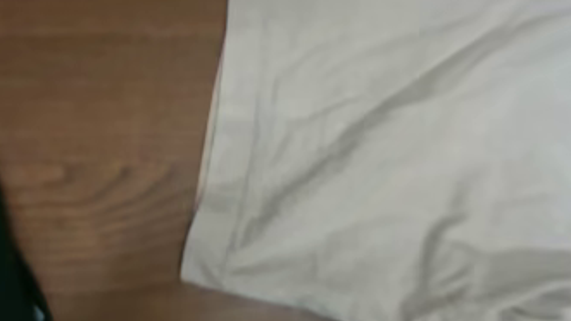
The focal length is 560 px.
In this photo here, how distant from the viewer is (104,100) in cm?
37.6

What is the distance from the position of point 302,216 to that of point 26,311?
17.6 centimetres

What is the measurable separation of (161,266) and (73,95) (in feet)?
0.411

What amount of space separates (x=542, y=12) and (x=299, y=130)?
201 millimetres

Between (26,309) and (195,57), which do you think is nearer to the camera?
(26,309)

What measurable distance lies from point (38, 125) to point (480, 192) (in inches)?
11.64

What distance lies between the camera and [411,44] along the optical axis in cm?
40.0

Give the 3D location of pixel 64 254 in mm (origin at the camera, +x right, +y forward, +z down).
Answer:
(-138, 353, 59)

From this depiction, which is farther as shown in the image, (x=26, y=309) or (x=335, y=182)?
(x=335, y=182)

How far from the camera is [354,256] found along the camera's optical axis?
1.198 ft

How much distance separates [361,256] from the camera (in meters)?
0.365

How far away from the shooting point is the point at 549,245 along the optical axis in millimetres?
376

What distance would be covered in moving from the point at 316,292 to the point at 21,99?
227 millimetres

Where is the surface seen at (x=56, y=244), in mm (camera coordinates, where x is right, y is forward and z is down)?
(-144, 354, 53)

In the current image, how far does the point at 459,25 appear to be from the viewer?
0.406m

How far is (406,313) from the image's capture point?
0.359m

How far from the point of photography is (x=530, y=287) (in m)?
0.369

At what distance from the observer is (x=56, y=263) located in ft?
1.154

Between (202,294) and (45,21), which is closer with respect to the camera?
(202,294)

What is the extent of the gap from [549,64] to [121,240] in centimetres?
32.2

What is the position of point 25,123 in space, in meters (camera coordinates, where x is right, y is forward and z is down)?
(-0.166, 0.369, -0.023)
